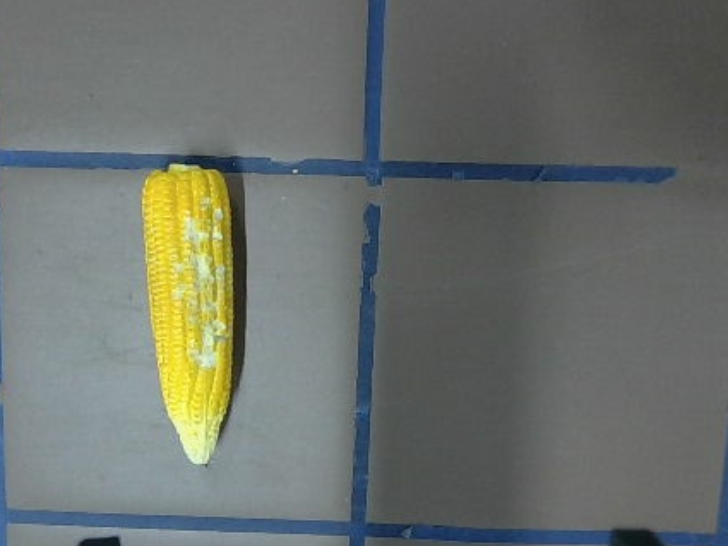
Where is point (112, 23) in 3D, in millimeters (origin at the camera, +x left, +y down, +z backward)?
(152, -151, -468)

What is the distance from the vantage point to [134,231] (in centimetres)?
49.1

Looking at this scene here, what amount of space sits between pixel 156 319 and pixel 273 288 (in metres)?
0.08

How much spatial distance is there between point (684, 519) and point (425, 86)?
331 millimetres

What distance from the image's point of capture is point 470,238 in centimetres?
50.3

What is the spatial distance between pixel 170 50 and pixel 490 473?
338 mm

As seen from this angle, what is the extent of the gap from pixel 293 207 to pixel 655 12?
24.4cm

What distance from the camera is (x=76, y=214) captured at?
0.49 meters

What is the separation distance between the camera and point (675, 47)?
49.0 cm

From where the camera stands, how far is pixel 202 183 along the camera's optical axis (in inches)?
17.81

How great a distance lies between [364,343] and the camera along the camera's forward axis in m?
0.51

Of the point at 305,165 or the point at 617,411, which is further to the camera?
the point at 617,411

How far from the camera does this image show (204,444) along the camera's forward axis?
484mm

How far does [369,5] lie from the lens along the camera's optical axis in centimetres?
47.5

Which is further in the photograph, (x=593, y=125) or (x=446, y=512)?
(x=446, y=512)

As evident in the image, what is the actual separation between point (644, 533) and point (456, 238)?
36.3 cm

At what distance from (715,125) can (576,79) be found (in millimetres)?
89

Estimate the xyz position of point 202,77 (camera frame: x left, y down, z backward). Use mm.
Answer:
(98, -119, -477)

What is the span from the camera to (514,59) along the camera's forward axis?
1.593 ft

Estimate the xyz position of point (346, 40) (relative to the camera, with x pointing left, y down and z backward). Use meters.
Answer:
(0.010, -0.140, -0.478)
